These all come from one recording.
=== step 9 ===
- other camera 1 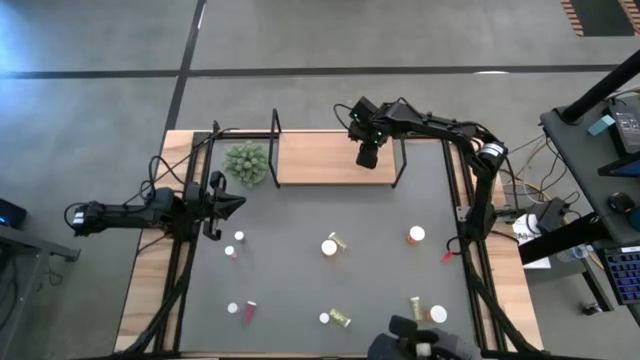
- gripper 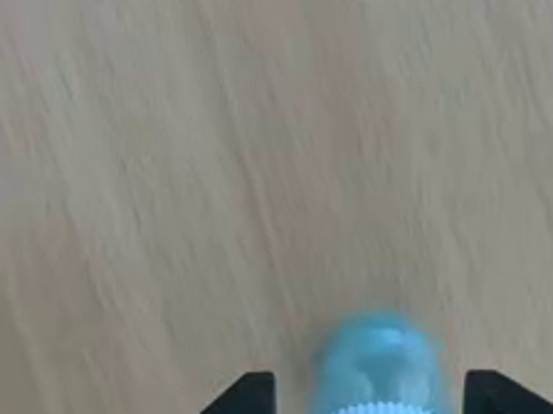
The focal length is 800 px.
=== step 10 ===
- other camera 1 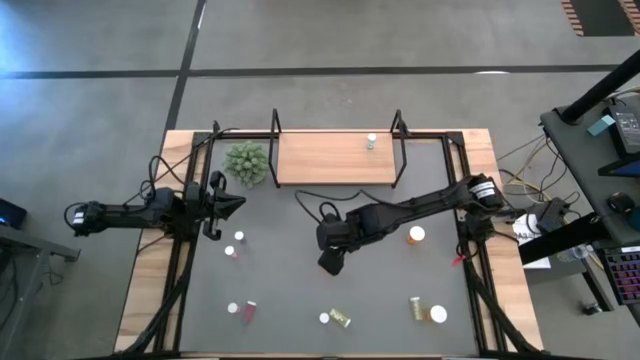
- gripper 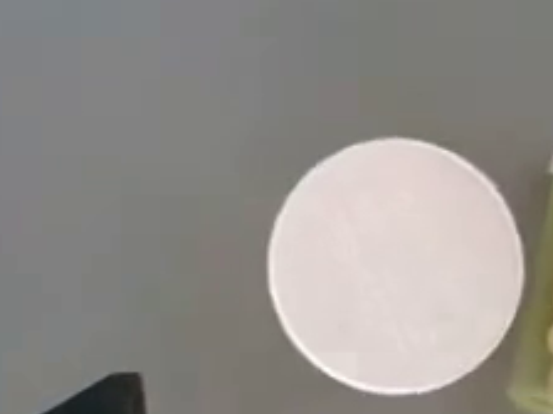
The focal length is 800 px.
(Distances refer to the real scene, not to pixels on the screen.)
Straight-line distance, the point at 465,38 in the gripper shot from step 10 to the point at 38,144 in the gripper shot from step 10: 0.12 meters.
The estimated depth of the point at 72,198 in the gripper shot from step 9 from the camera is 0.14 meters.
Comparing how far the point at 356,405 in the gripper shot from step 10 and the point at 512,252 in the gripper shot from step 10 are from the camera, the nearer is the point at 512,252 in the gripper shot from step 10.
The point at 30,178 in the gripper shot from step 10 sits 0.22 meters from the camera.
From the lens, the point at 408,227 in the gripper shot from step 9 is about 0.15 meters away.
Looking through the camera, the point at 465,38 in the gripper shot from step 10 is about 0.20 meters away.
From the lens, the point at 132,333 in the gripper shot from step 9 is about 0.14 meters away.
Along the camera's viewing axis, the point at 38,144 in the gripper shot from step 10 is 0.22 meters out.
